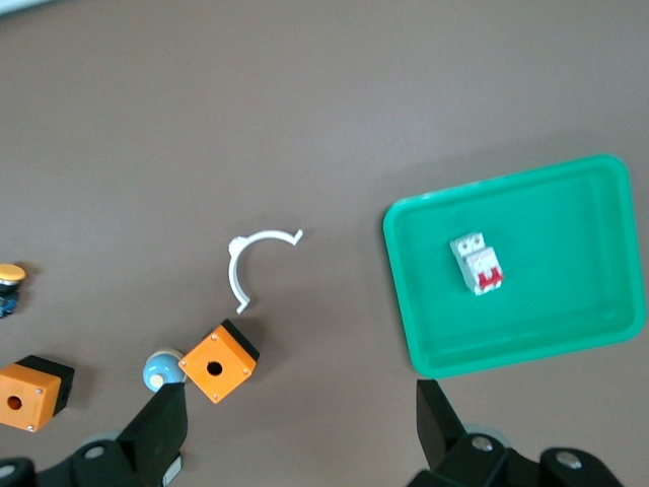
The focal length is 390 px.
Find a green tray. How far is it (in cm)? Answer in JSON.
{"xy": [558, 223], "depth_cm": 55.2}
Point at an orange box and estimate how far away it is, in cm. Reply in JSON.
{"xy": [221, 360], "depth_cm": 53.4}
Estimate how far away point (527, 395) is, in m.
0.593
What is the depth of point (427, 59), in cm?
53.0
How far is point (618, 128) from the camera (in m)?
0.533
